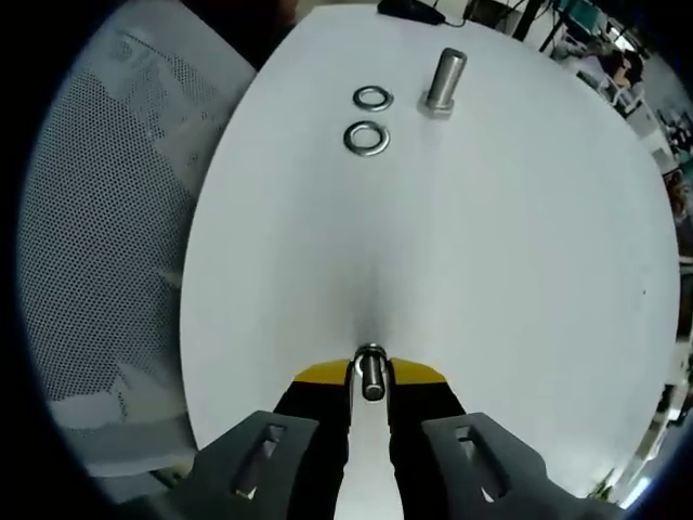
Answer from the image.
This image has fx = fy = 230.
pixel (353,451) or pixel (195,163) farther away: pixel (195,163)
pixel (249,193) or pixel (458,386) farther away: pixel (249,193)
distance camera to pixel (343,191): 155 millimetres
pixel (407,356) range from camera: 137 millimetres
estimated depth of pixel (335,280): 146 millimetres
